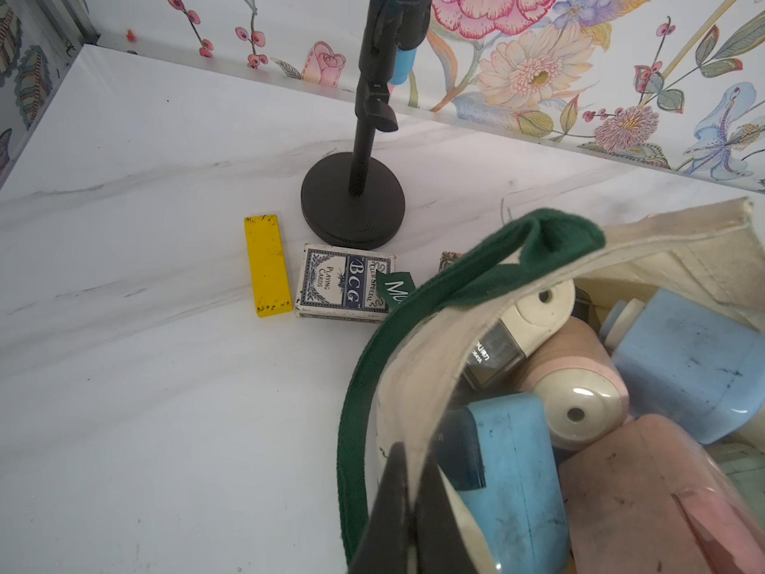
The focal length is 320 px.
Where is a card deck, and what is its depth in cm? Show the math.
Position in the image: (344, 281)
Edge pixels: (298, 279), (375, 288)
Size in the image = sqrt((375 - 298)**2 + (288 - 279)**2) = 78 px
Physical size ~ 7.1 cm
Depth = focal length * physical size / size in the image = 320 * 7.1 / 78 = 29.1 cm
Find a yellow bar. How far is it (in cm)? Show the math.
Position in the image: (267, 266)
Edge pixels: (260, 216), (275, 314)
Size in the image = sqrt((275 - 260)**2 + (314 - 216)**2) = 99 px
Physical size ~ 9.3 cm
Depth = focal length * physical size / size in the image = 320 * 9.3 / 99 = 30.1 cm
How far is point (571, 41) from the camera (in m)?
0.374
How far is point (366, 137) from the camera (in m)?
0.262
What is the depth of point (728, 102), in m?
0.445
